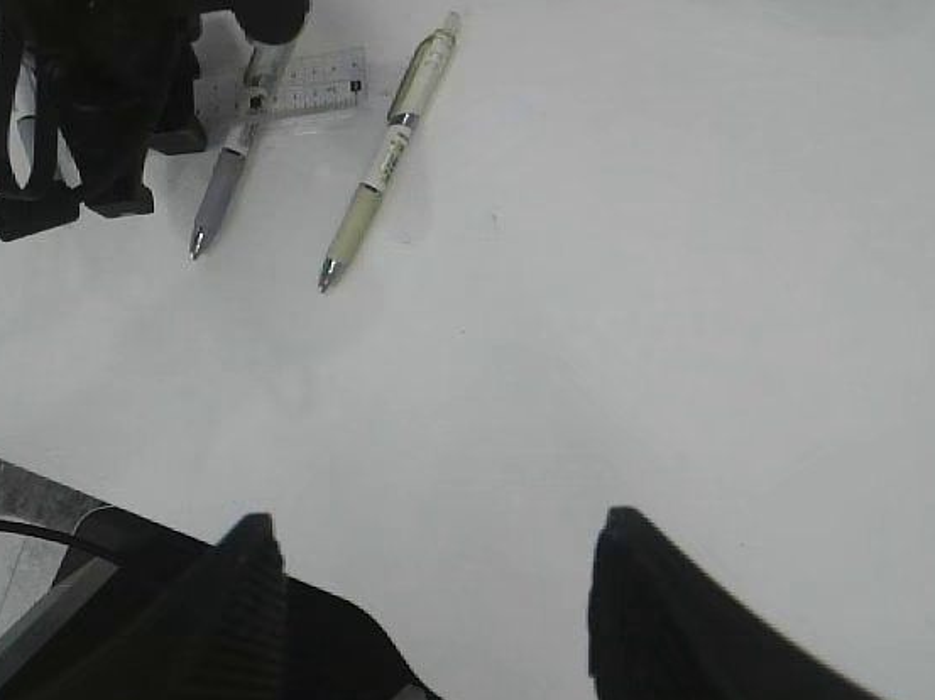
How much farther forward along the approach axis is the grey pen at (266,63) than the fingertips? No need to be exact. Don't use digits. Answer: thirty-three centimetres
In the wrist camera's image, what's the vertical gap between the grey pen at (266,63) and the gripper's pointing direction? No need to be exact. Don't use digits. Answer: up: four centimetres
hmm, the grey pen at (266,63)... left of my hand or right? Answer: left
